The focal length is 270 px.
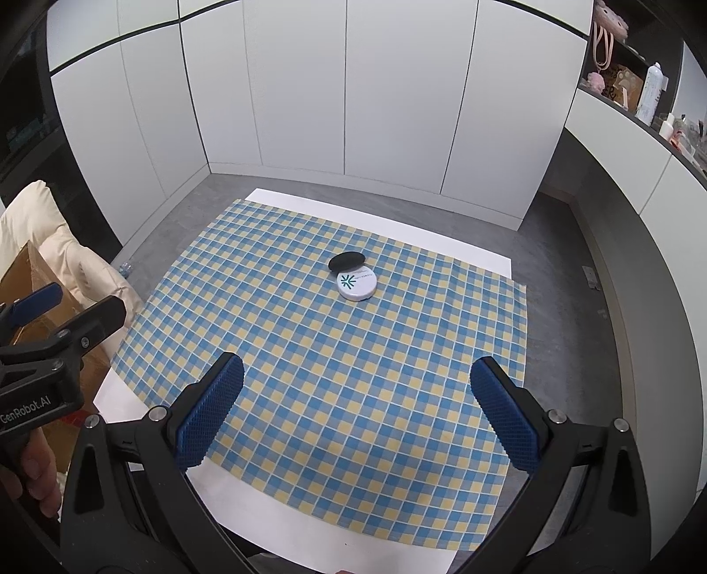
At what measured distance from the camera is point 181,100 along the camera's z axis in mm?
992

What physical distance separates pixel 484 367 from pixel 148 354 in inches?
16.77

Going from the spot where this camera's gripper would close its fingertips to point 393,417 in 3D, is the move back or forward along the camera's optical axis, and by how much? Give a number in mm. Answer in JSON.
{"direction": "forward", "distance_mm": 155}

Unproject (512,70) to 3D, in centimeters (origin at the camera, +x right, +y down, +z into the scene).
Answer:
(57.4, -75.8, 63.7)

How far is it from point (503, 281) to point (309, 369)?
335mm

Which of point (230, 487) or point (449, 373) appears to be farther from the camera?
point (449, 373)

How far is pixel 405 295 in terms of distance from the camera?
0.390 m

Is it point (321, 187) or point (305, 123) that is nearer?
point (305, 123)

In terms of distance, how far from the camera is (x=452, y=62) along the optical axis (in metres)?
0.707

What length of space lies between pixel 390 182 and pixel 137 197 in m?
1.270

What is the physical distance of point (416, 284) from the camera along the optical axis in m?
0.403

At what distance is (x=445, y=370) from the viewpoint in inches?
12.60

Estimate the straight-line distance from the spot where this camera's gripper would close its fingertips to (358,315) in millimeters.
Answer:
238

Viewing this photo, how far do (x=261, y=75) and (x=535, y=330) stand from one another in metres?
1.580

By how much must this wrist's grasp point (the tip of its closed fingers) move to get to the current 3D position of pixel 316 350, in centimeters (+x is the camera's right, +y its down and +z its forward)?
(-5.0, 5.4, 20.6)

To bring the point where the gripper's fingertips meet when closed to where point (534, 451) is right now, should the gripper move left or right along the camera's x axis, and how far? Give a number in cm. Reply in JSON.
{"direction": "right", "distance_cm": 5.0}

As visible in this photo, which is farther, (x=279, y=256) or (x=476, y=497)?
(x=279, y=256)

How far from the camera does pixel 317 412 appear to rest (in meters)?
0.286

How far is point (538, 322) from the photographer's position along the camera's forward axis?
0.886 metres

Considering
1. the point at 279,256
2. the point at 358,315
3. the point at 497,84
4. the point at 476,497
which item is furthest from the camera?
the point at 497,84

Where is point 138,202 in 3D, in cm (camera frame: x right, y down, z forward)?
(-107.4, -38.0, 100.0)

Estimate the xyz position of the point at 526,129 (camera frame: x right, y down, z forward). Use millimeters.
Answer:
(683, -593, 797)

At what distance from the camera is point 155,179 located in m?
1.058

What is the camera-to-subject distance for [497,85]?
71.0 centimetres

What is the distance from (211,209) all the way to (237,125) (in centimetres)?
46.9

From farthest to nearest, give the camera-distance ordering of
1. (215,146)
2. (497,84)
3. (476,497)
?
(215,146) > (497,84) > (476,497)

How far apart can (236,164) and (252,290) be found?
1.305m
